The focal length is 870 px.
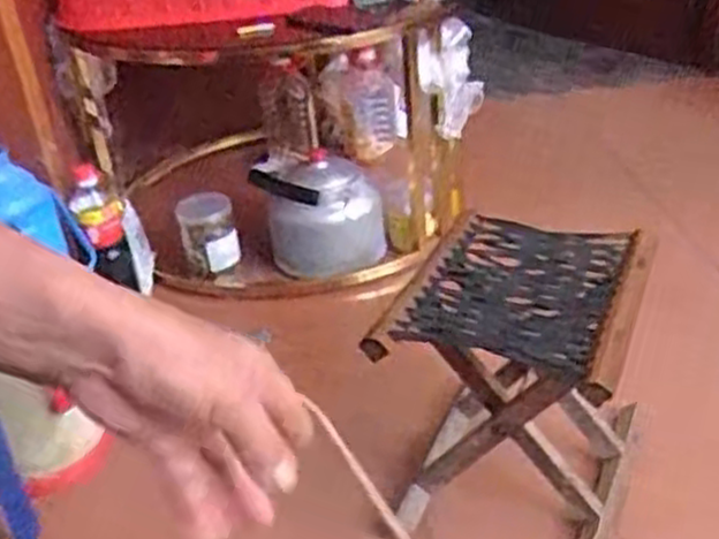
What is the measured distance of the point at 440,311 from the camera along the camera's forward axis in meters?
0.960

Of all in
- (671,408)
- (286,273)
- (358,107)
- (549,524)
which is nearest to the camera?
(549,524)

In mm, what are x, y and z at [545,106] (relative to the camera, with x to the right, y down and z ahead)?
(468, -410, 2147)

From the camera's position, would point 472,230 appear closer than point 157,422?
No

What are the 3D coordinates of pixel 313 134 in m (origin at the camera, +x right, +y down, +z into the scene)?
(-0.102, -0.306, 1.965)

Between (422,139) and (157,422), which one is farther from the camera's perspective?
(422,139)

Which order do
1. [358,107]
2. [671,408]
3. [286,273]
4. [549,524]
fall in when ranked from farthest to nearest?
[358,107]
[286,273]
[671,408]
[549,524]

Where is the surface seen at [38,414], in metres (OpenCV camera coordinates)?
(-0.405, 0.183, 1.133)

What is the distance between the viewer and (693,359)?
49.50 inches

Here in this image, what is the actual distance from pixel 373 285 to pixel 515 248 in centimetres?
52.4

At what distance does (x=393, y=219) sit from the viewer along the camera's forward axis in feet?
5.152

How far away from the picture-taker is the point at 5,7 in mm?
1313

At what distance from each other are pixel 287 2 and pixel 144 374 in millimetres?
1127

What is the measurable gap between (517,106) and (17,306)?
1.810 m

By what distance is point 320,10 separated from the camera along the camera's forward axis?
4.628 feet

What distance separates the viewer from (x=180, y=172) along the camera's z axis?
1.963 metres

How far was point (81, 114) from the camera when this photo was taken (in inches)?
62.21

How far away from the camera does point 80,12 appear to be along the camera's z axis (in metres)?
1.470

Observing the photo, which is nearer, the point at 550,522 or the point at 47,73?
the point at 550,522

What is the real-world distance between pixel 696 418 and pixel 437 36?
0.729 metres

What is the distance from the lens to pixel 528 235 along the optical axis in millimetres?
1064

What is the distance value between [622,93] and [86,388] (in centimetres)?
182.6

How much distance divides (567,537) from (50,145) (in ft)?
3.196
